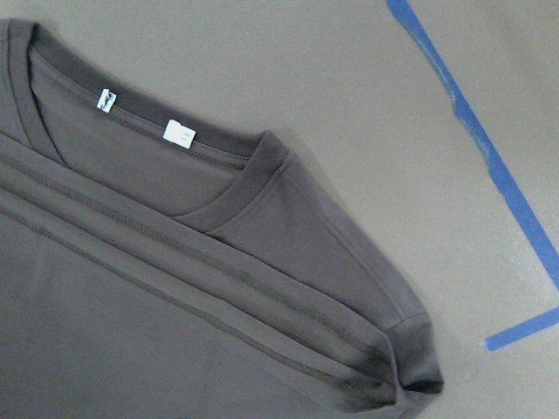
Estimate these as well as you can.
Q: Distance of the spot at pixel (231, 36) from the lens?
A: 24.5 cm
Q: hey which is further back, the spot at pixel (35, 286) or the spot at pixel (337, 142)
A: the spot at pixel (35, 286)
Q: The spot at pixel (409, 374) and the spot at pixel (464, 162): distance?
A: 14.8 cm
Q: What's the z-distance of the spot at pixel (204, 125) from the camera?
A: 26.2 cm
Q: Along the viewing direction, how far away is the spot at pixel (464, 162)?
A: 24.0 cm
